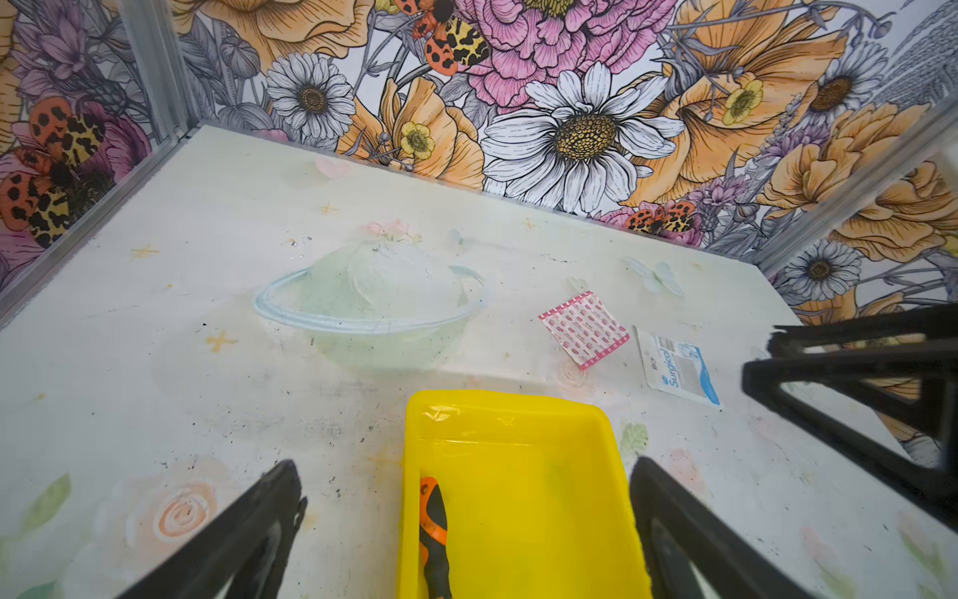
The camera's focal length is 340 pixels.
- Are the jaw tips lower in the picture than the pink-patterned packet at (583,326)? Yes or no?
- Yes
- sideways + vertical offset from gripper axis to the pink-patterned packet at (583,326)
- Right 0.167 meters; down 0.166 meters
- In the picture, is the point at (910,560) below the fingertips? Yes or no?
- Yes
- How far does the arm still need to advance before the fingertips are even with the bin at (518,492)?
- 0.133 meters
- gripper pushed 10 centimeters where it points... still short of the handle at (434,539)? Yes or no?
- No
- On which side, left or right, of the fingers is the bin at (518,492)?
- Right
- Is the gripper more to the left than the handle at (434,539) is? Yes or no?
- No
